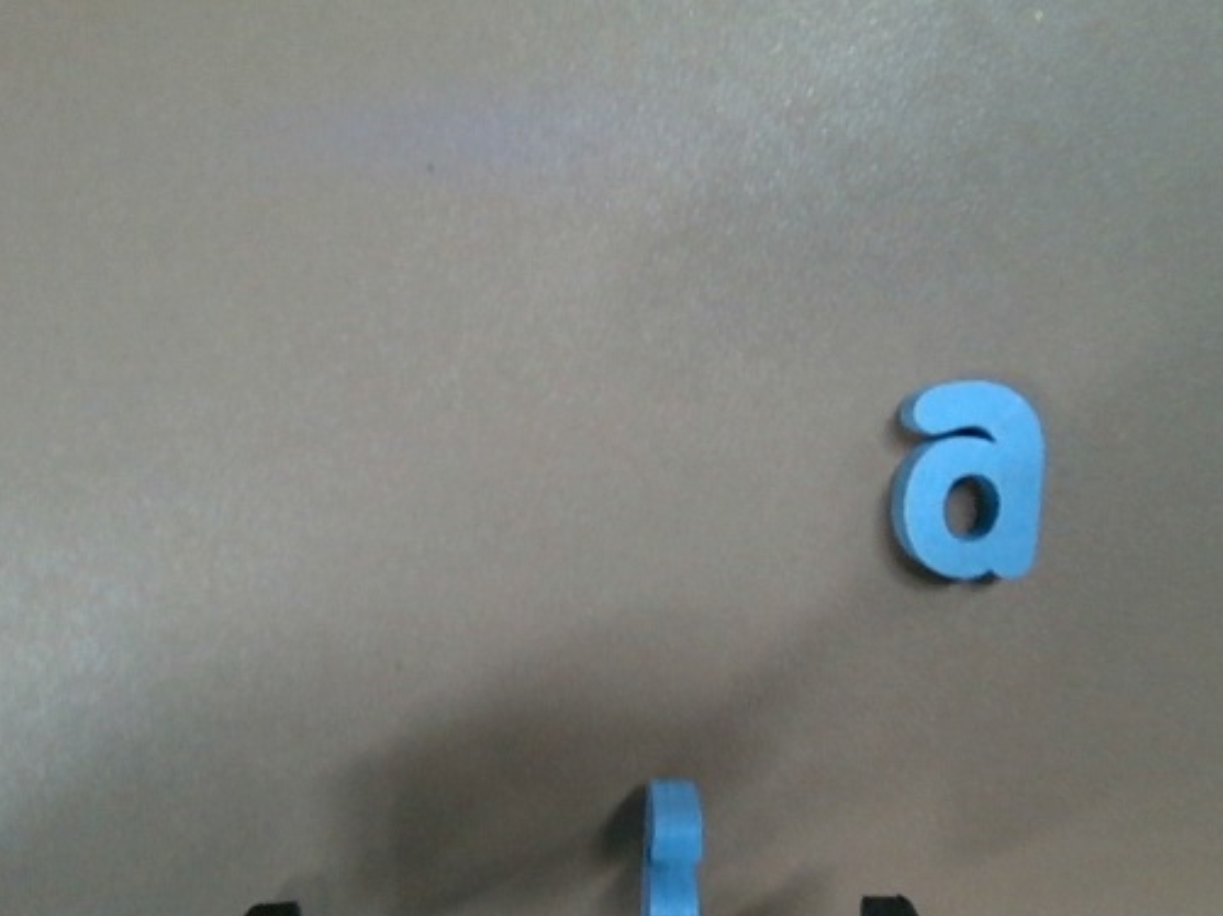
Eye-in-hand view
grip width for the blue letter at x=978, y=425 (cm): 2.4
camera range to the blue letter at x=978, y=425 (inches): 6.2
